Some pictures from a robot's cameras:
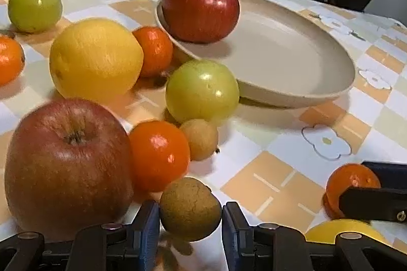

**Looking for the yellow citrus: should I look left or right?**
left

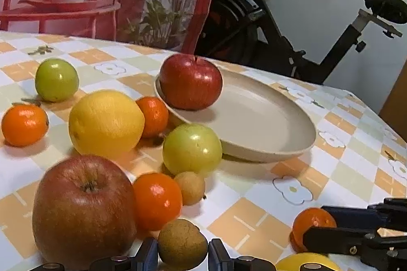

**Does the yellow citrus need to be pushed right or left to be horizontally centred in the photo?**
right

